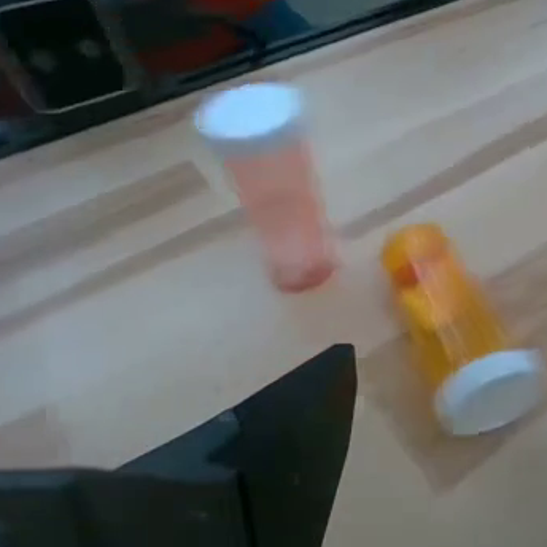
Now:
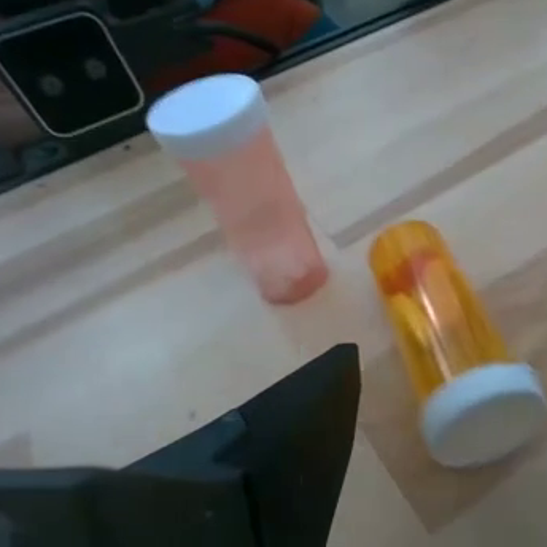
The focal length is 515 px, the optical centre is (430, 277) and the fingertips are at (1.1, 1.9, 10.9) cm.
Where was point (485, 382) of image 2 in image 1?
[490, 367]
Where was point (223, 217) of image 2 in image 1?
[251, 214]
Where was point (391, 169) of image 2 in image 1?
[390, 169]
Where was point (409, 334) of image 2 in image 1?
[420, 323]
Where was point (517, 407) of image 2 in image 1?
[519, 386]
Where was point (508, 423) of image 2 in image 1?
[511, 398]
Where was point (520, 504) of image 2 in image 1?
[521, 468]
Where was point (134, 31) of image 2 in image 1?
[123, 11]
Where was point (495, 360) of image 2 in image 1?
[499, 349]
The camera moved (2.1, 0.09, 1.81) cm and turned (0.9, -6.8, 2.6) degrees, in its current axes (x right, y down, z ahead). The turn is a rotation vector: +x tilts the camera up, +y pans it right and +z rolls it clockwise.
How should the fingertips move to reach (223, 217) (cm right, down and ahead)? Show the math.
Match in image 1: (251, 214)
Lens distortion: small
Corrected for the turn = (251, 214) rotated by (-0.9, 6.8, -2.6) degrees = (315, 231)
Parallax in x = 315 - 223 = 92 px
Pixels from centre = 315 - 430 = -115 px
Depth = (focal length * move right - pixels from centre * move ahead) / parallax = (515 * 2.1 - (-115) * 1.81) / 92 = (1081.5 - (-208.15)) / 92 = 1289.65 / 92 = 14.0 cm
Right of the camera = (x - centre x) * depth / focal length = (223 - 430) * 14.0 / 515 = -5.6 cm
Down from the camera = (y - centre y) * depth / focal length = (217 - 277) * 14.0 / 515 = -1.6 cm
Offset = (right, down, depth) - fingertips = (-5.6, -1.6, 14.0) - (1.1, 1.9, 10.9) = (-6.7, -3.5, 3.1) cm
Between the fingers? no
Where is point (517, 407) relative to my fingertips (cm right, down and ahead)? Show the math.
Match in image 1: (519, 386)
Lens distortion: small
Corrected for the turn = (519, 386) rotated by (-0.9, 6.8, -2.6) degrees = (589, 392)
Parallax in x = 589 - 517 = 72 px
Pixels from centre = 589 - 430 = 159 px
Depth = (focal length * move right - pixels from centre * move ahead) / parallax = (515 * 2.1 - 159 * 1.81) / 72 = (1081.5 - 287.79) / 72 = 793.71 / 72 = 11.0 cm
Right of the camera = (x - centre x) * depth / focal length = (517 - 430) * 11.0 / 515 = 1.9 cm
Down from the camera = (y - centre y) * depth / focal length = (407 - 277) * 11.0 / 515 = 2.8 cm
Offset = (right, down, depth) - fingertips = (1.9, 2.8, 11.0) - (1.1, 1.9, 10.9) = (0.8, 0.9, 0.1) cm
Between the fingers? yes
